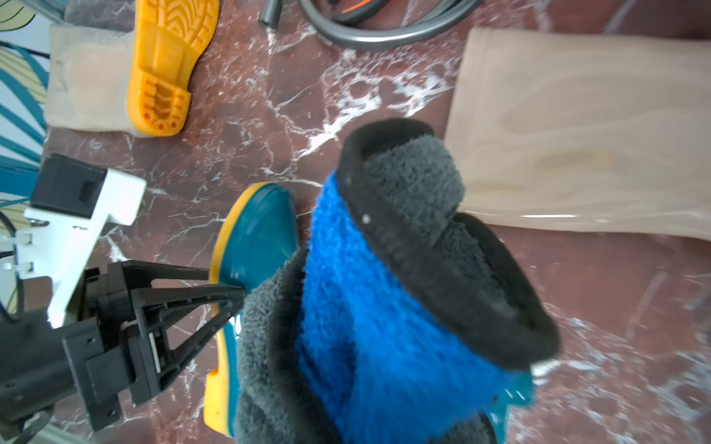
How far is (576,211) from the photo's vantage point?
0.200m

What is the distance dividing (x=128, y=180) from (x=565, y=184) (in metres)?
0.326

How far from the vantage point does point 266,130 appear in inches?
12.61

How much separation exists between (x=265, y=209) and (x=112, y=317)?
12.5 cm

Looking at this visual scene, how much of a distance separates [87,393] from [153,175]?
1.019ft

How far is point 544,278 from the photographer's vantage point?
22.4 cm

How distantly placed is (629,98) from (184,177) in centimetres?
47.7

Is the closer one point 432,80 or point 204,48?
point 432,80

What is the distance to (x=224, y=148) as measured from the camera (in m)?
0.337

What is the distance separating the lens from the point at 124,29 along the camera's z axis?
1.379 ft

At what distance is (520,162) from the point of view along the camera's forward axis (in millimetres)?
221

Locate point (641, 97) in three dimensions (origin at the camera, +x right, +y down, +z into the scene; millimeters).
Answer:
(221, -86, 188)

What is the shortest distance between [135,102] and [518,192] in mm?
436

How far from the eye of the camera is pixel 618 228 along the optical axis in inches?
7.64

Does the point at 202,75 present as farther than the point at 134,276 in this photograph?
Yes

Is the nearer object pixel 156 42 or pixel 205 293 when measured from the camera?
pixel 205 293

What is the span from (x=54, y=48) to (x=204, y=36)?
26.5 centimetres

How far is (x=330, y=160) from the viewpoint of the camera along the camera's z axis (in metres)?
0.292

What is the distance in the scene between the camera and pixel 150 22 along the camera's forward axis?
30.2 centimetres

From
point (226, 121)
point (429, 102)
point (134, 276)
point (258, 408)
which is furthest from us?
point (226, 121)

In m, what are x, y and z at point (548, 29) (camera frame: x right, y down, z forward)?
(0.194, -0.172, 0.242)

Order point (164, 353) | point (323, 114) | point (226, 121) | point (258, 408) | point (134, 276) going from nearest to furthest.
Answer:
point (258, 408)
point (164, 353)
point (134, 276)
point (323, 114)
point (226, 121)

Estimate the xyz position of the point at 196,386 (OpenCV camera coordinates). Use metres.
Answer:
(-0.192, 0.196, 0.313)
